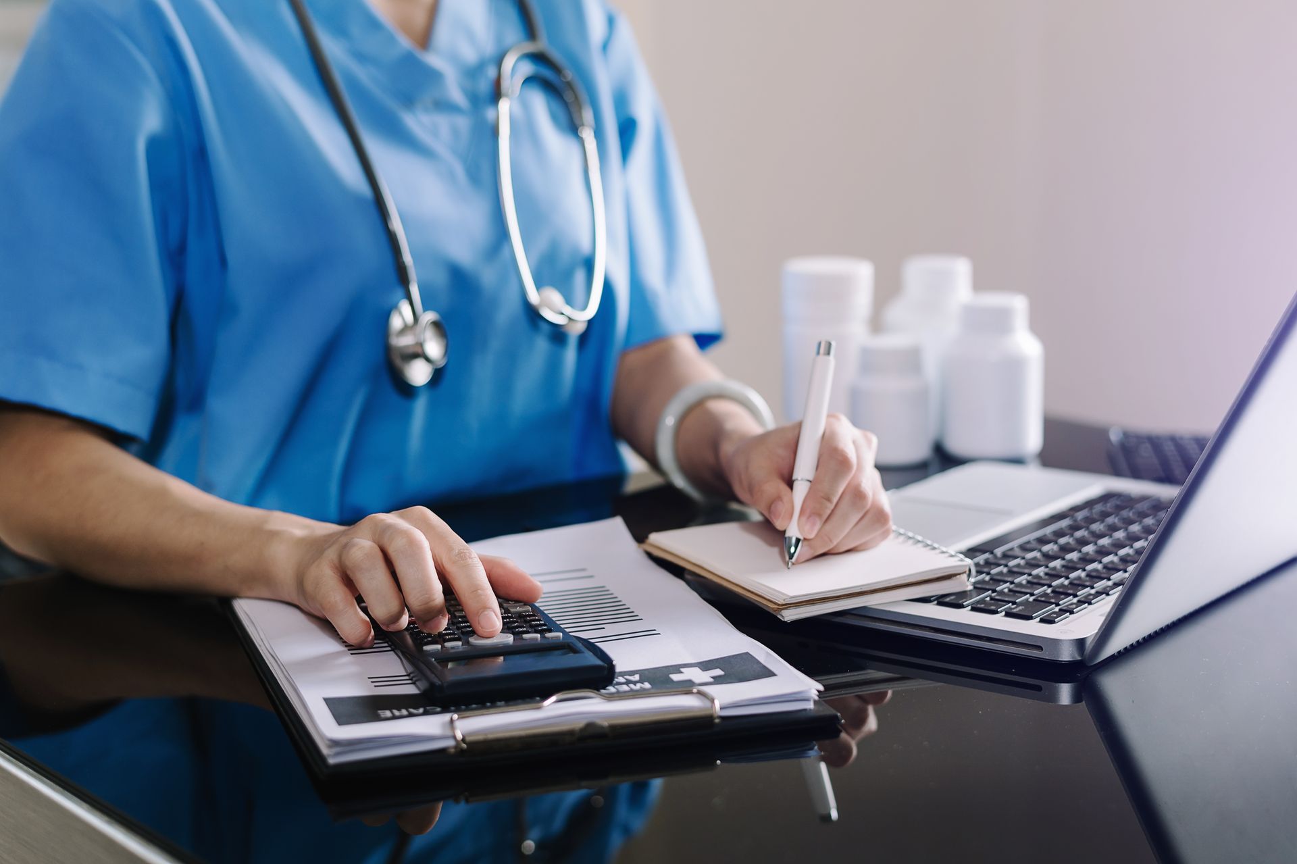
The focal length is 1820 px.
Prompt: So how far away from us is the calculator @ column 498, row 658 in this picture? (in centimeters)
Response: Looks like 75.2 cm.

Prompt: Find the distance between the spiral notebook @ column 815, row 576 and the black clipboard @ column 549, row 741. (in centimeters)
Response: Somewhere around 20.7 cm.

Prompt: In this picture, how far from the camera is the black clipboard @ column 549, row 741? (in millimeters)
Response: About 718 mm from the camera.

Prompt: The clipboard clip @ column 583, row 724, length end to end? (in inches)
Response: Roughly 4.2 in.

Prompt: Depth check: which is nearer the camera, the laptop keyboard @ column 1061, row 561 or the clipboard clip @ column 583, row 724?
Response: The clipboard clip is nearer the lens.

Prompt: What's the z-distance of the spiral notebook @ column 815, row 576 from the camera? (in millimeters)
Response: Roughly 879 mm from the viewpoint.

